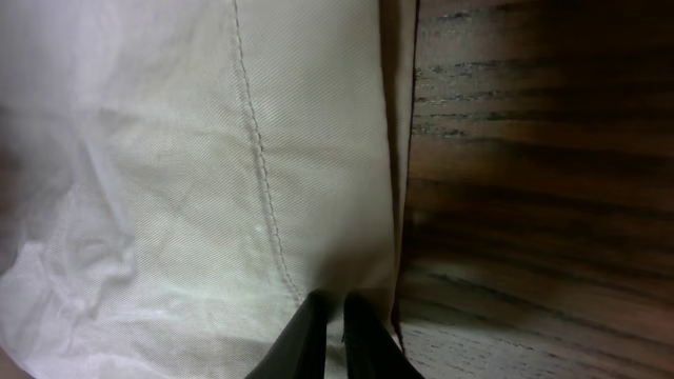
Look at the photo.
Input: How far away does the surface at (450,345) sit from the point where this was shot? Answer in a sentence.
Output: Along the camera's viewing axis, the surface at (450,345) is 8.8cm out.
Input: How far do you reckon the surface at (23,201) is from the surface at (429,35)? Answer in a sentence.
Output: Between the surface at (23,201) and the surface at (429,35), the distance is 18.0cm.
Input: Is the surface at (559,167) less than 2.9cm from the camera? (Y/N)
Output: N.
